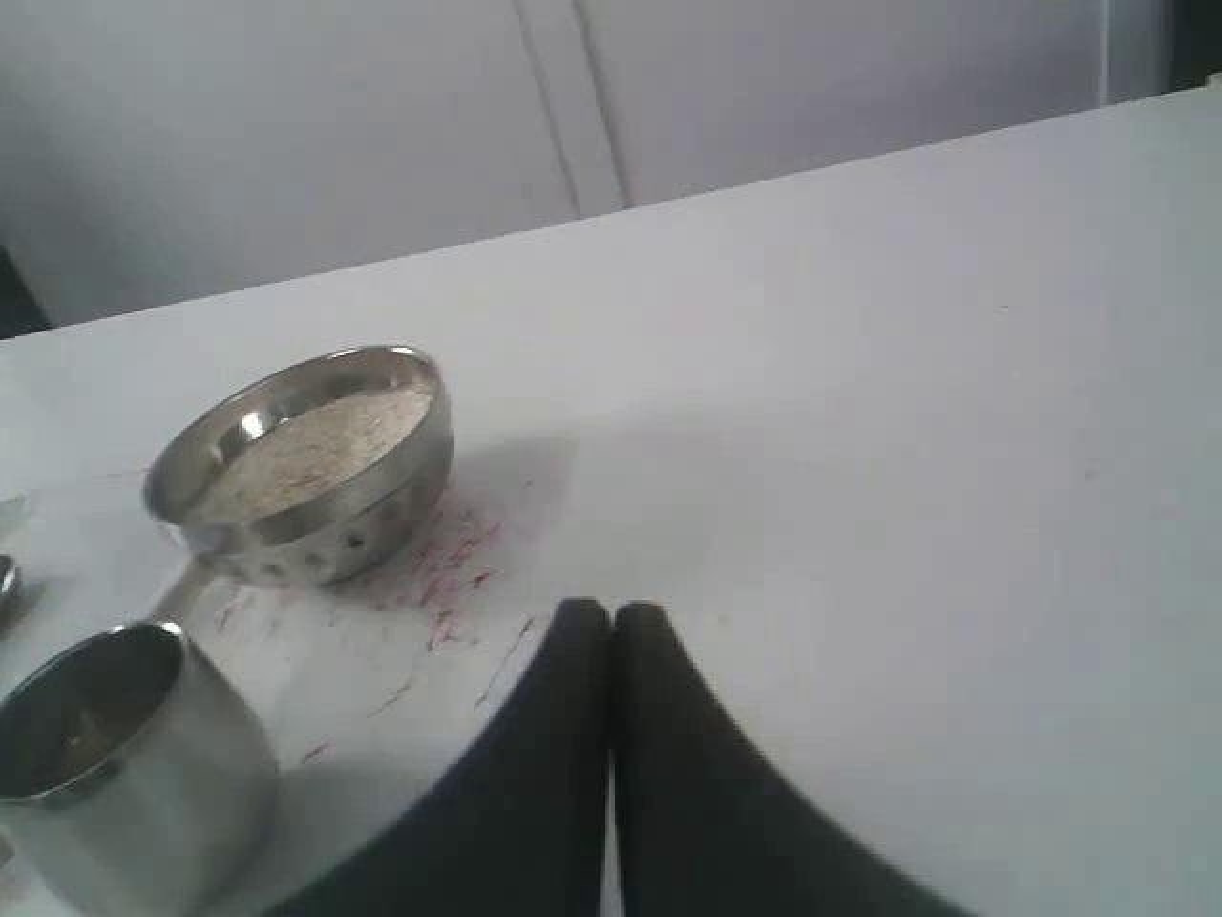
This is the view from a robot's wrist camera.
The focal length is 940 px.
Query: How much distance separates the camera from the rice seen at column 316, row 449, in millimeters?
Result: 448 millimeters from the camera.
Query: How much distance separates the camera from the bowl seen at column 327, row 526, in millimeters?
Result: 387 millimeters from the camera.
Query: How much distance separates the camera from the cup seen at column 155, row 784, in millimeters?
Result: 279 millimeters from the camera.
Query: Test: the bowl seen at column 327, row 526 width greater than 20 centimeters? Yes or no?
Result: No
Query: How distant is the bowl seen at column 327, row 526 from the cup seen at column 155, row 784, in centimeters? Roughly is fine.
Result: Around 13 centimeters, point to point.
